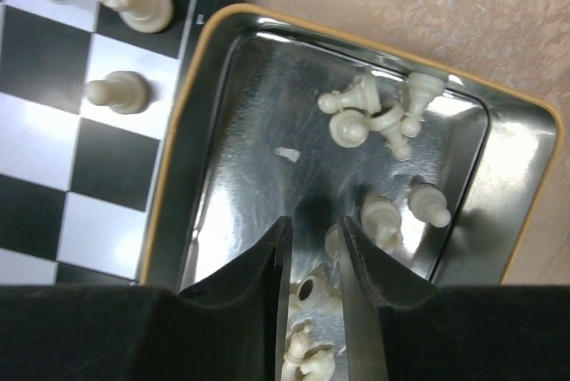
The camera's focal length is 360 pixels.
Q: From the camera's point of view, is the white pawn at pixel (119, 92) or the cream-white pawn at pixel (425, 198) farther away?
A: cream-white pawn
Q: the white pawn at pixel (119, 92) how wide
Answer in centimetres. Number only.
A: 1.5
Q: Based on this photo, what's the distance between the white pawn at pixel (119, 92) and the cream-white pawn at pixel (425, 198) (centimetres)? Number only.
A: 12.7
